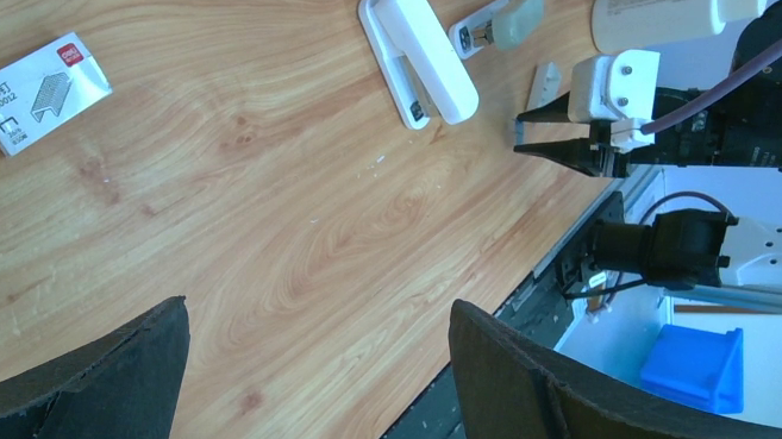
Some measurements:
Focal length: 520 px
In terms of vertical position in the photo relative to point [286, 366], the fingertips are further up.
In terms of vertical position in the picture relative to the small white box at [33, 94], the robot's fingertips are further down.
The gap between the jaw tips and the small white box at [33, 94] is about 16.1 cm.
